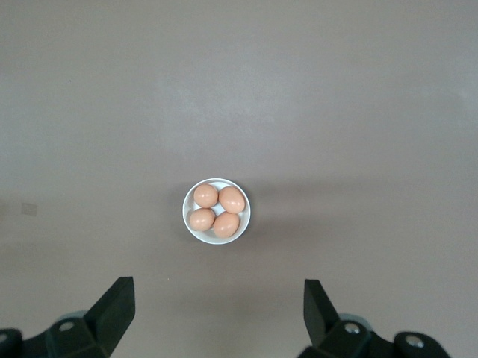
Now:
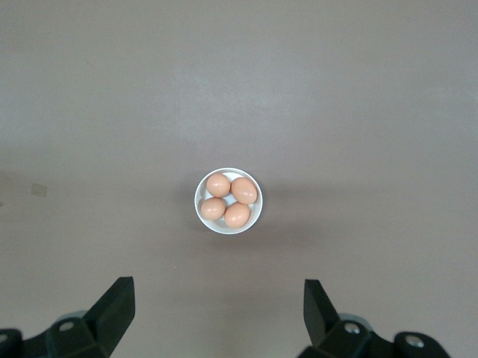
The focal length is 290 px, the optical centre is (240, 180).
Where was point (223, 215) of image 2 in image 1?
[212, 226]
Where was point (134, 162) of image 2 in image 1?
[121, 177]
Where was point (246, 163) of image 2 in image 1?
[233, 172]
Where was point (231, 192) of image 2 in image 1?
[219, 202]
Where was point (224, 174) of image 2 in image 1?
[211, 184]
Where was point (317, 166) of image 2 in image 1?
[305, 171]
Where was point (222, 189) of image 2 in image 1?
[209, 200]
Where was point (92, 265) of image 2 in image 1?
[86, 280]
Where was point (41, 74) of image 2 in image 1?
[25, 94]
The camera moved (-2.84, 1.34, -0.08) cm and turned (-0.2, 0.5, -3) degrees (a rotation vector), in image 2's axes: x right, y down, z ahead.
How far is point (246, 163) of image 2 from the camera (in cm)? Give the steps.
Match in image 1: (233, 172)
Lens distortion: small
Without the rotation = (233, 172) rotated by (0.2, -0.5, 3) degrees = (231, 171)
Shift in x = 231 - 246 = -15 px
Pixels from centre = 231 - 240 = -9 px
Depth = (focal length * move right - pixels from centre * move ahead) / shift = (290 * (-2.84) - (-9) * (-0.08)) / (-15) = (-823.6 - 0.72) / (-15) = -824.32 / (-15) = 55.0 cm
